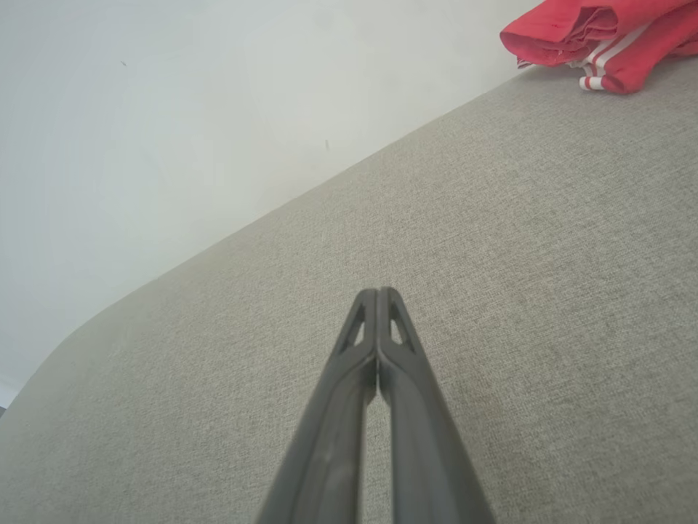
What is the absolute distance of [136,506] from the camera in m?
0.205

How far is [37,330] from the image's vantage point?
867 mm

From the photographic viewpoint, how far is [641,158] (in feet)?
0.605

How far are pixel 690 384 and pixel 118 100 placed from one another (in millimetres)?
741

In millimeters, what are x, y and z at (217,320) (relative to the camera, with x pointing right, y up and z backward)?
(-105, -47, -300)

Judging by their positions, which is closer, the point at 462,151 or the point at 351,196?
the point at 462,151

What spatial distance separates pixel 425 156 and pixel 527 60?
13.1 cm

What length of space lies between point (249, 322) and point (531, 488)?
0.696 ft

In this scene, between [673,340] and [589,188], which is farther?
[589,188]

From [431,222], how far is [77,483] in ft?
0.990

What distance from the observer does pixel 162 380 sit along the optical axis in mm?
279

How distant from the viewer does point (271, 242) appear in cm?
36.8

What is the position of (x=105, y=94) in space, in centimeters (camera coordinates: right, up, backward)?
(-36.9, 25.5, -59.7)

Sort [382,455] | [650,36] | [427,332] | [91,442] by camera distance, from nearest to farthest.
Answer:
[382,455] < [427,332] < [650,36] < [91,442]

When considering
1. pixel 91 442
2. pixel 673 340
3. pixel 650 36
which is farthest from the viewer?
pixel 91 442

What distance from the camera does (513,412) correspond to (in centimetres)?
13.2

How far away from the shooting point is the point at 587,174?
19.7 centimetres

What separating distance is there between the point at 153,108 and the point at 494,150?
1.809 ft

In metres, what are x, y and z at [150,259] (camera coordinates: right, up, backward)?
(-0.389, 0.004, -0.754)

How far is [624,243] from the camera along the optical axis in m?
0.154

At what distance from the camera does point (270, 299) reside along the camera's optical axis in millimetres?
280

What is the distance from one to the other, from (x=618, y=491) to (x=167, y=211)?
745 millimetres

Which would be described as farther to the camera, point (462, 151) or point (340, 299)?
point (462, 151)
